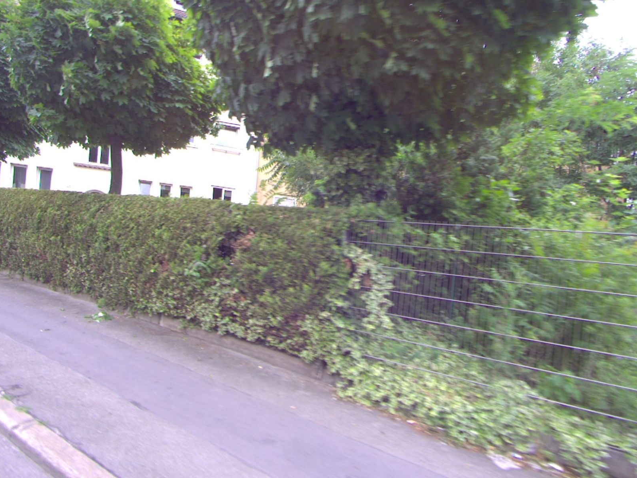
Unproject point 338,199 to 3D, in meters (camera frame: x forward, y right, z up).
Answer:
(4.27, 0.21, 0.41)

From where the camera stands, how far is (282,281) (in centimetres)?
395

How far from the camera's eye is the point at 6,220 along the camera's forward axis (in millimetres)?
7064

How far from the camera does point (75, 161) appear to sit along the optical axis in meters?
16.2

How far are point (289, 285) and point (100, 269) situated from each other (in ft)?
10.7

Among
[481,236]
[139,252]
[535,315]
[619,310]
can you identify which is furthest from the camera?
[139,252]

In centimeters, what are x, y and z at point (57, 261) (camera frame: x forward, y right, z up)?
(616, -414, -34)

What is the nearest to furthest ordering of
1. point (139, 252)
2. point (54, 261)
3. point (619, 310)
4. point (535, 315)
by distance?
point (619, 310) < point (535, 315) < point (139, 252) < point (54, 261)

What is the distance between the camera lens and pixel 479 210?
449 centimetres

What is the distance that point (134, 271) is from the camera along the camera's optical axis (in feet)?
16.8

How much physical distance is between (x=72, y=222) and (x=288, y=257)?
3982mm

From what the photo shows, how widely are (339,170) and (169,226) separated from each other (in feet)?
7.69

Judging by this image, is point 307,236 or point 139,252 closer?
point 307,236

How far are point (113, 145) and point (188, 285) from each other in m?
3.19

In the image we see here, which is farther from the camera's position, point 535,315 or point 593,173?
point 593,173

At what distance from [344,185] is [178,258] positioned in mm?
2217

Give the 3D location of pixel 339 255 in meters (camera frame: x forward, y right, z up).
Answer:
(3.71, 0.19, -0.16)

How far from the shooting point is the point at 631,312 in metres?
3.29

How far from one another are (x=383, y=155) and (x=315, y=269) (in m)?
1.45

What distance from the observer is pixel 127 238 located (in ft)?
17.0

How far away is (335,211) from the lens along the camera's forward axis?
158 inches

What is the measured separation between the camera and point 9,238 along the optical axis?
7.10m

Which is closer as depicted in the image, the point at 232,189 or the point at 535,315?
the point at 535,315
